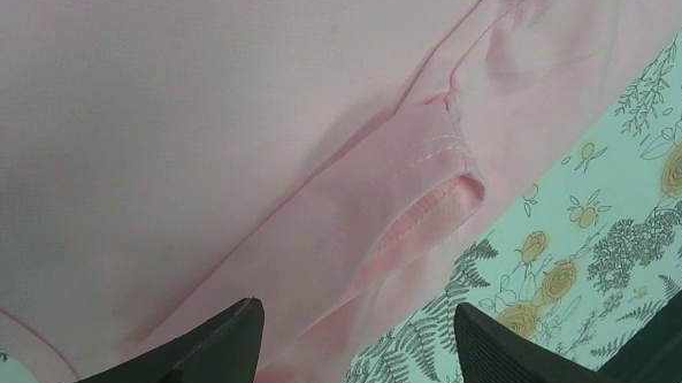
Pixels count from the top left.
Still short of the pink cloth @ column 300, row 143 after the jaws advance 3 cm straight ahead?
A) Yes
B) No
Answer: A
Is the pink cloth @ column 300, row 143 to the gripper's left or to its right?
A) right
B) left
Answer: B
